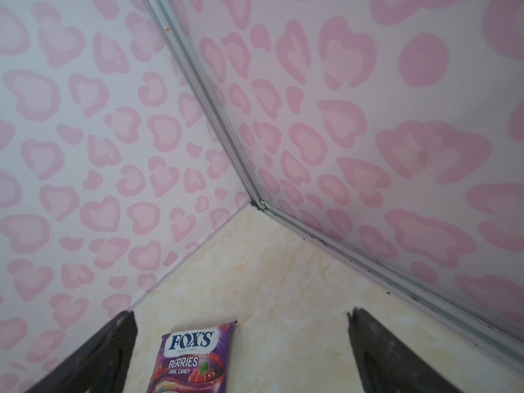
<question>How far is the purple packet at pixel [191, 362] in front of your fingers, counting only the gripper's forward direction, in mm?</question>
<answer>Around 113 millimetres.</answer>
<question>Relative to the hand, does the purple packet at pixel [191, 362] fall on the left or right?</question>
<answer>Left.</answer>
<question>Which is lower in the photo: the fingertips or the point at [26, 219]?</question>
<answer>The fingertips.</answer>
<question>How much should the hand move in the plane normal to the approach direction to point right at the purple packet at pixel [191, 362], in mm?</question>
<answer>66 millimetres left; 238 millimetres down.</answer>
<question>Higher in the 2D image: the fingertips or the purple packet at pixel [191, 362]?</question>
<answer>The fingertips.</answer>
